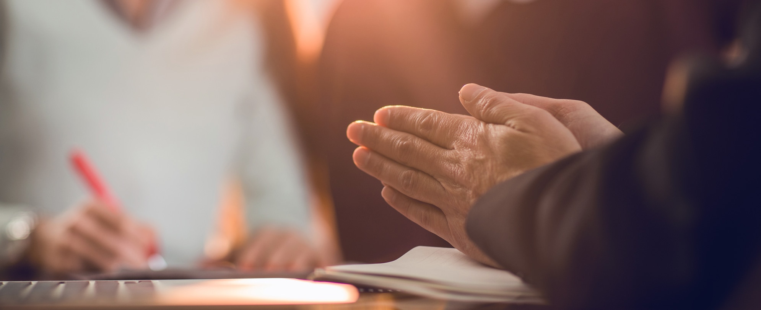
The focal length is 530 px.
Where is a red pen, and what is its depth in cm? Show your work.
Pixel: (109, 199)
Opposite edges: (72, 151), (163, 268)
Size in the image = √((163 - 72)² + (268 - 151)²) = 148 px
True size ≈ 13.5 cm
Distance from the camera = focal length · true size / size in the image = 530 · 13.5 / 148 = 48.3 cm
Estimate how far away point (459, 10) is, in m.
0.362
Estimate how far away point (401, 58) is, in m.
0.417
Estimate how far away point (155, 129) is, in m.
0.686
